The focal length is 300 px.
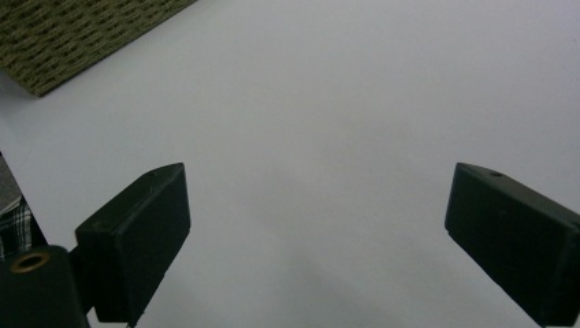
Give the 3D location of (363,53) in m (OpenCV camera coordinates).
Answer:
(0.072, -0.108, 0.291)

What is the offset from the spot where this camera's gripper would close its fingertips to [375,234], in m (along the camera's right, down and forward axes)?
(0.047, 0.039, 0.080)

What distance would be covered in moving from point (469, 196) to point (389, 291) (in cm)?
10.9

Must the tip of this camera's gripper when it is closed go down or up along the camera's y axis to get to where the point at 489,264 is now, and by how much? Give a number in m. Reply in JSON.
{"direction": "down", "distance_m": 0.021}

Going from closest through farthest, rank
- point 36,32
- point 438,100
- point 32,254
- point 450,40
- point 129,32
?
point 32,254
point 438,100
point 450,40
point 36,32
point 129,32

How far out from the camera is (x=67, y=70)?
13.27 inches

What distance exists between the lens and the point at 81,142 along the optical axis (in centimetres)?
28.6

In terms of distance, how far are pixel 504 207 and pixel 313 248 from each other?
133 millimetres

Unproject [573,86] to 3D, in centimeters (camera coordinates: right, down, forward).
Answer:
(22.2, -6.0, 23.1)

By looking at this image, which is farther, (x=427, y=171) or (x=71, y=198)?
(x=71, y=198)

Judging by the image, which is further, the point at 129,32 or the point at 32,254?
the point at 129,32

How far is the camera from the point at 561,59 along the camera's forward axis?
0.813 feet

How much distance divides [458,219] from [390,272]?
100 millimetres

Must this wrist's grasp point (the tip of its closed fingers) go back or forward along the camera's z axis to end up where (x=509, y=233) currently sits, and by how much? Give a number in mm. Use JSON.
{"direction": "back", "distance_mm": 39}

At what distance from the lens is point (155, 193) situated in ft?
0.24

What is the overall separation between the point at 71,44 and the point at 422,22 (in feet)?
1.25

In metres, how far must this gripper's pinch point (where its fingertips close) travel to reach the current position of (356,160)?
0.12

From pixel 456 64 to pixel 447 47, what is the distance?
2.6 cm

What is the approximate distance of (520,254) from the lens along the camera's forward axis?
0.233ft

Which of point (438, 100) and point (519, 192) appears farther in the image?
point (438, 100)

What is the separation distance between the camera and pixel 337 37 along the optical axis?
312mm

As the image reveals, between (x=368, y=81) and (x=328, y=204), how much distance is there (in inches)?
5.02

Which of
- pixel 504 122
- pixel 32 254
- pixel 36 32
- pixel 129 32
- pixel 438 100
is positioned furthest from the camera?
pixel 129 32

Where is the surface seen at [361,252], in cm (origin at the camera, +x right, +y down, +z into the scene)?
(4.6, 5.6, 18.8)

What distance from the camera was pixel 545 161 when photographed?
20.1 cm

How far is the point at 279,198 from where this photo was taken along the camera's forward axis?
0.22 meters

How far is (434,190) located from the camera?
0.664ft
